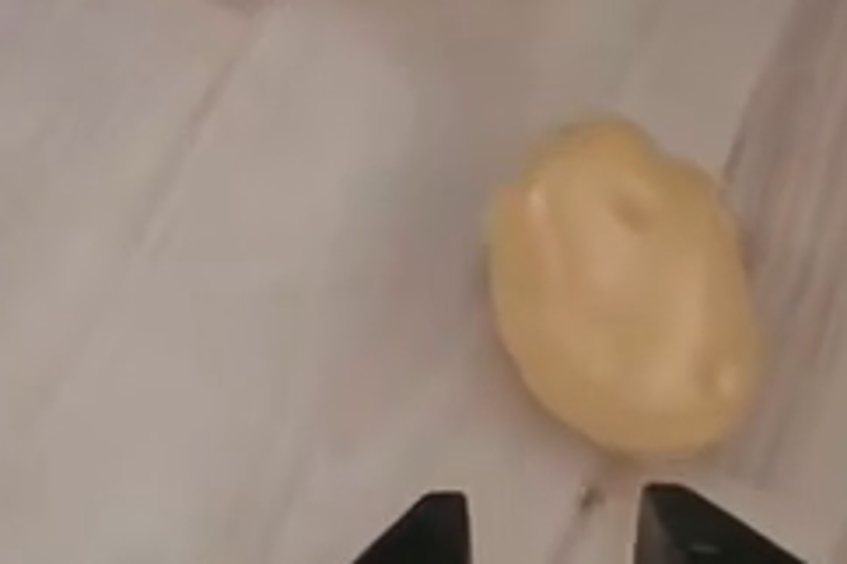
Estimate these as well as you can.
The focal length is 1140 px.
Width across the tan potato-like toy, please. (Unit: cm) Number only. 4.2
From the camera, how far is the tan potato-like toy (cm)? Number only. 18.1
